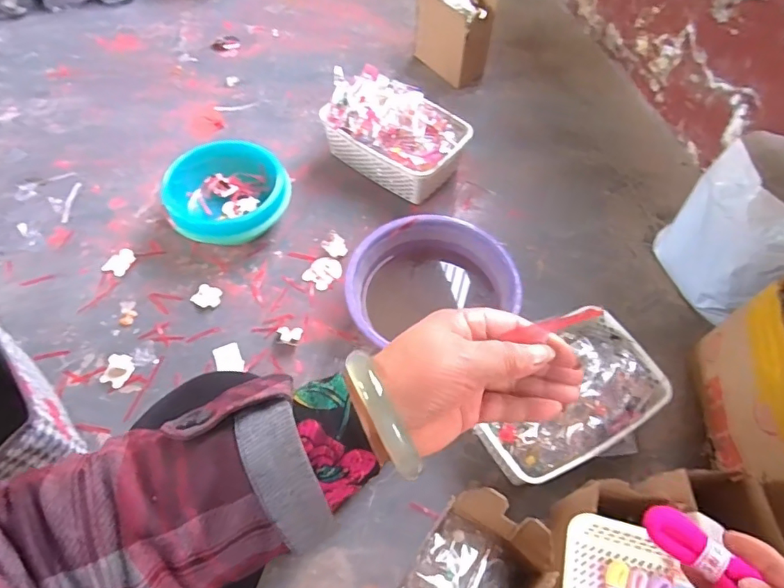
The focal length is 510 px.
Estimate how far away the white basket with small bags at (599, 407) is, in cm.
81.0
